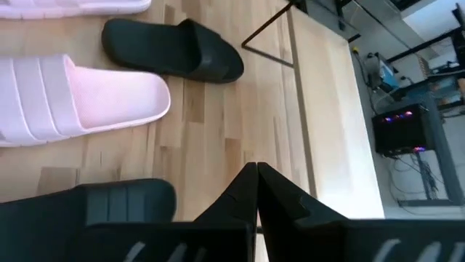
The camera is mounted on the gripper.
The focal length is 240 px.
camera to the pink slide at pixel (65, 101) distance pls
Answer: 26.1 centimetres.
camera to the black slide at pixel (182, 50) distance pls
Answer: 41.1 centimetres.
